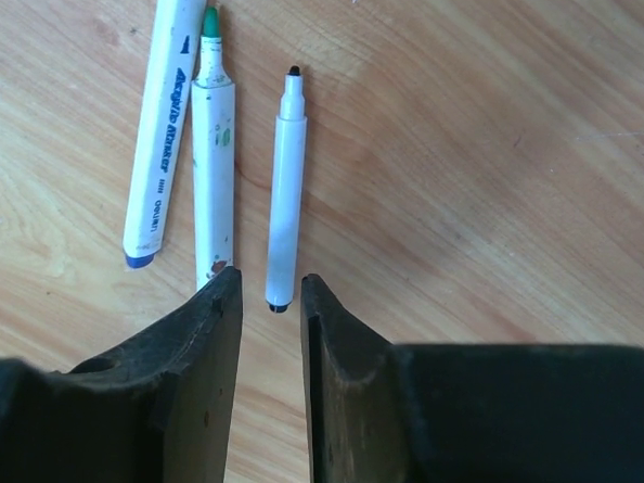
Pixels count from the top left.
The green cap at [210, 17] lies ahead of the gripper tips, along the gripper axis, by 0.040 metres.
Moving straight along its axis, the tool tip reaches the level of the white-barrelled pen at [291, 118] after 0.028 metres.
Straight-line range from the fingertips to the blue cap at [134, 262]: 0.049 metres.
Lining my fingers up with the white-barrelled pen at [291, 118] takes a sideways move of 0.007 metres to the right.
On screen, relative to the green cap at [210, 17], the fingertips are lower.
